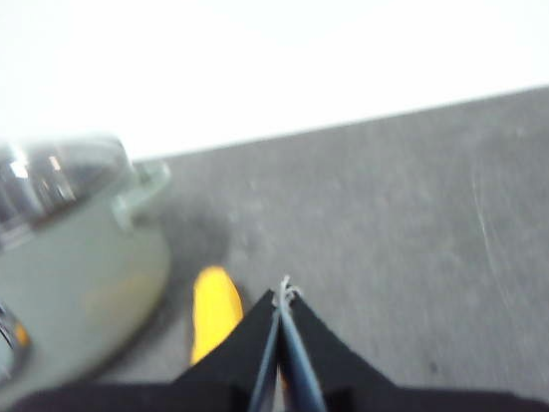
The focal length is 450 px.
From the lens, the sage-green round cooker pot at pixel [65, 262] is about 310 mm away.
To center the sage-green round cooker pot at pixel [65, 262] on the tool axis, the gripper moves 150 mm to the left and 72 mm down.
